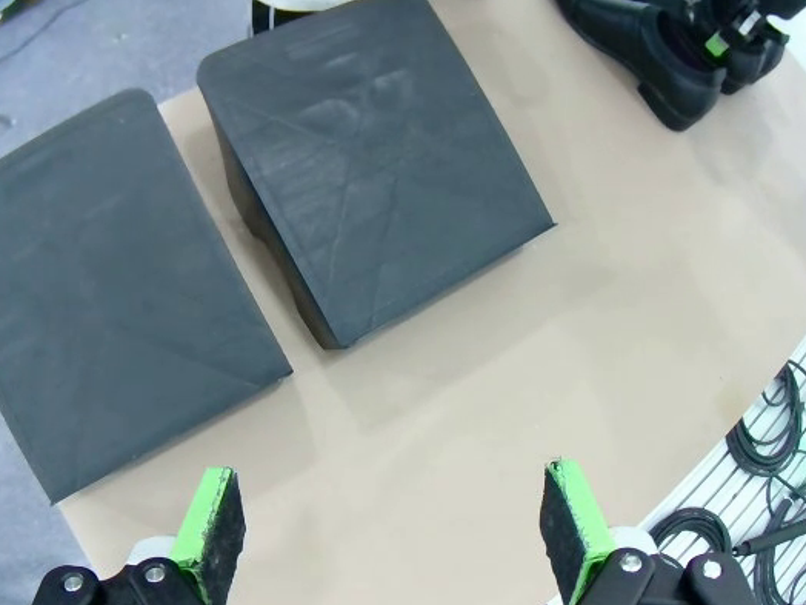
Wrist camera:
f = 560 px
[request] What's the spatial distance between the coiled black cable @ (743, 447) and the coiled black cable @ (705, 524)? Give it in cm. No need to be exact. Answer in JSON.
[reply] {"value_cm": 12}
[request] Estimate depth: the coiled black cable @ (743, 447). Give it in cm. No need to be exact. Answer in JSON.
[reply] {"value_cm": 63}
